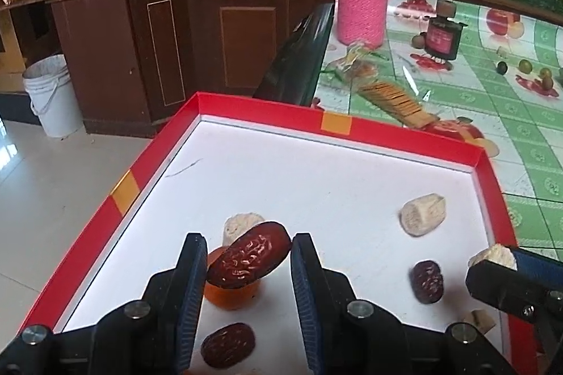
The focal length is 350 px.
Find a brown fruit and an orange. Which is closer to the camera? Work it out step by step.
Brown fruit: pixel (263, 248), depth: about 11.2 cm
Orange: pixel (231, 299), depth: about 16.4 cm
Comparison: 11.2 < 16.4
Closer: brown fruit
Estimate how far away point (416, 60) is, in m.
0.465
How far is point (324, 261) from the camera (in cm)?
20.1
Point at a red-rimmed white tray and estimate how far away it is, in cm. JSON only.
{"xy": [332, 176], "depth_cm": 26.0}
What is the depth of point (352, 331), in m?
0.070
